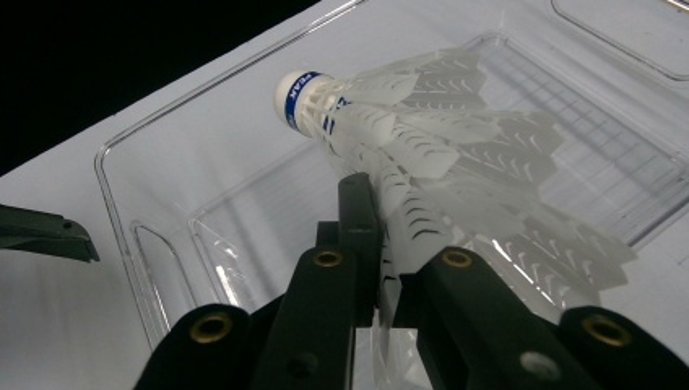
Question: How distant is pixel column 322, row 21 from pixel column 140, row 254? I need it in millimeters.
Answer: 226 millimeters or so.

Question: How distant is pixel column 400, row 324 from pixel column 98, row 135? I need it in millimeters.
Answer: 297 millimeters or so.

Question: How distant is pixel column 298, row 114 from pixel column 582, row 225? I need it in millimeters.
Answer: 155 millimeters or so.

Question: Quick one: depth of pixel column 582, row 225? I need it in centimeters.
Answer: I'd estimate 18.2 centimeters.

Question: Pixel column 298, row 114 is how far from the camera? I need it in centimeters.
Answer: About 15.4 centimeters.

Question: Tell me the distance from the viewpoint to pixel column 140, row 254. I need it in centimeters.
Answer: Approximately 22.1 centimeters.

